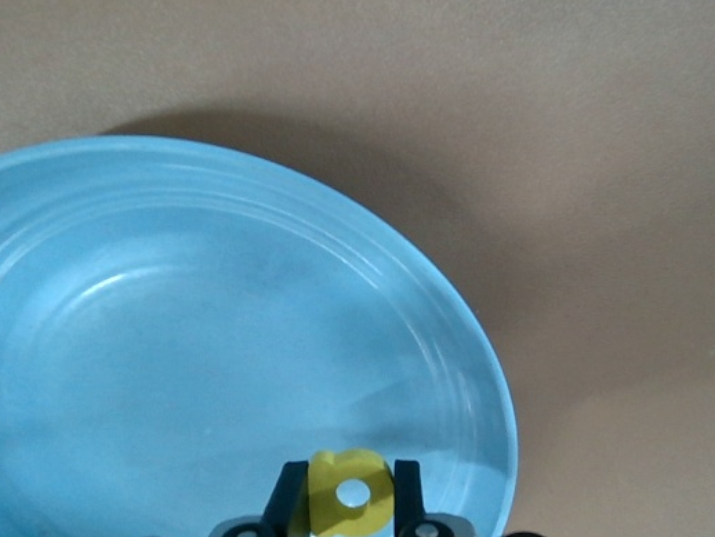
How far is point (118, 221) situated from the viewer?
0.489 ft

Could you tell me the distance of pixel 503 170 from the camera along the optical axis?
14.9cm

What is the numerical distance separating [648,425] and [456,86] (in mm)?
131

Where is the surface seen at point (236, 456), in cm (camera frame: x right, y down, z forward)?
(-4.1, 6.4, 18.1)

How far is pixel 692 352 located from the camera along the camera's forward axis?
16.6 cm

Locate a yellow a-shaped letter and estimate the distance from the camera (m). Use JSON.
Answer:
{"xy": [354, 497], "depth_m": 0.151}

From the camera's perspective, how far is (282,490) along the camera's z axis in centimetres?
14.0

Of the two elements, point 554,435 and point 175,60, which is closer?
point 175,60

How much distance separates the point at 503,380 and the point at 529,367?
3.2 cm

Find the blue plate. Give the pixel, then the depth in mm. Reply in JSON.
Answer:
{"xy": [147, 367], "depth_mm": 170}

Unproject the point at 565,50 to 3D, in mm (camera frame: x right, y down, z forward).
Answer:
(54, -56, 137)

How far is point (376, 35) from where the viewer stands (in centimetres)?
13.8

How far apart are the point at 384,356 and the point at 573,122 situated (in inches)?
3.37

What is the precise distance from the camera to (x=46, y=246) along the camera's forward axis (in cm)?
15.2

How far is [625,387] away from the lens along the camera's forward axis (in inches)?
6.75

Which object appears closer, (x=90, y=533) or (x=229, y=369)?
(x=229, y=369)

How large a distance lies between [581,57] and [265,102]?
84 millimetres

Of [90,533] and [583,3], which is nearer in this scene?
[583,3]

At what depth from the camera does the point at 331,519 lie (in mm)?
150
